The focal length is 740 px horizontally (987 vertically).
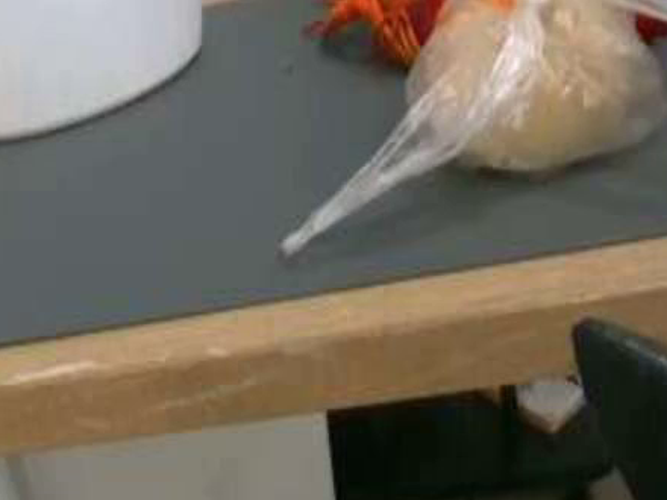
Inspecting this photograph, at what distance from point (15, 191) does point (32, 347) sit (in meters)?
0.134

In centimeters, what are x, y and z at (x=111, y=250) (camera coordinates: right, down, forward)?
(-9.2, 0.0, 29.8)

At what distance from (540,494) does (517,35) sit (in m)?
1.091

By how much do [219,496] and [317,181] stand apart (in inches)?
34.03

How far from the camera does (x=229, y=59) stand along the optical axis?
1.560ft

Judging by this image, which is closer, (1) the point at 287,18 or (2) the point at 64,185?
(2) the point at 64,185

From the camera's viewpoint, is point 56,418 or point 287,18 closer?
point 56,418

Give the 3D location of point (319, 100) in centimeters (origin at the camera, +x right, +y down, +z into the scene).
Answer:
(-0.9, -5.8, 39.5)

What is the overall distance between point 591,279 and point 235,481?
928 mm

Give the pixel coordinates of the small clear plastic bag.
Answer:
(551, 58)

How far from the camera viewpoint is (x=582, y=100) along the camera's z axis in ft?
0.907

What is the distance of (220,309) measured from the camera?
254 millimetres

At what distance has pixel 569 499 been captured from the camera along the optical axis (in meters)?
1.258

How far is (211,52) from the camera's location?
501mm

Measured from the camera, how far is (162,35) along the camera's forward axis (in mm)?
446

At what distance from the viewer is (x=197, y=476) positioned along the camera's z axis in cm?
109.5

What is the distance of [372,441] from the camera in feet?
4.229

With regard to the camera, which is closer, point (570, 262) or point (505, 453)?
point (570, 262)
